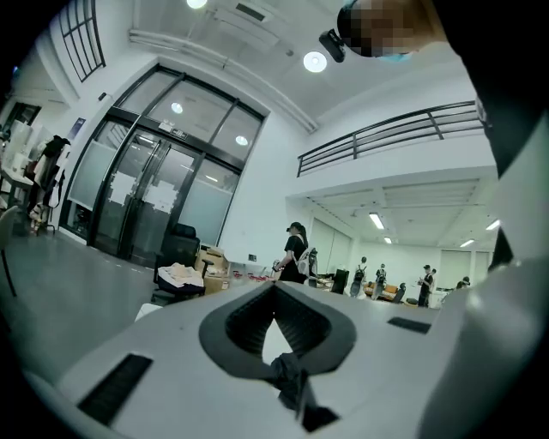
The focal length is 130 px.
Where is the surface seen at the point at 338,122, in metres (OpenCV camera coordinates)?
(1.687, -2.567, 2.740)

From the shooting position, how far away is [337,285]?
4.462 m

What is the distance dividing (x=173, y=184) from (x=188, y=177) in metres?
0.320

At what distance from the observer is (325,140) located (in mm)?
2948

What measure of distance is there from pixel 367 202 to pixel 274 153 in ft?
8.502

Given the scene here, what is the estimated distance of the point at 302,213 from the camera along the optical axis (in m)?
3.614

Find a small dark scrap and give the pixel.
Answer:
(292, 381)

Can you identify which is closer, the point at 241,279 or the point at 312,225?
the point at 241,279

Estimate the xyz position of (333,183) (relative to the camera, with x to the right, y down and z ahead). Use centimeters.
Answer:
(106.8, -64.3, 219.0)

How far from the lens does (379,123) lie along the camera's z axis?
170.7cm

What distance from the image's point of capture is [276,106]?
2952 millimetres

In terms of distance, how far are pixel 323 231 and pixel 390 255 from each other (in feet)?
10.697

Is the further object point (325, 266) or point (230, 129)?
point (325, 266)

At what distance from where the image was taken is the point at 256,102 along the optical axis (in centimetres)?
271.7

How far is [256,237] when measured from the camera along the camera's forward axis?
2.830 m

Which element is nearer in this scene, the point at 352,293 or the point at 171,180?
the point at 171,180

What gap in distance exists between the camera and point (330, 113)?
9.439 feet

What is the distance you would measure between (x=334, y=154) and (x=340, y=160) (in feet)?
0.862
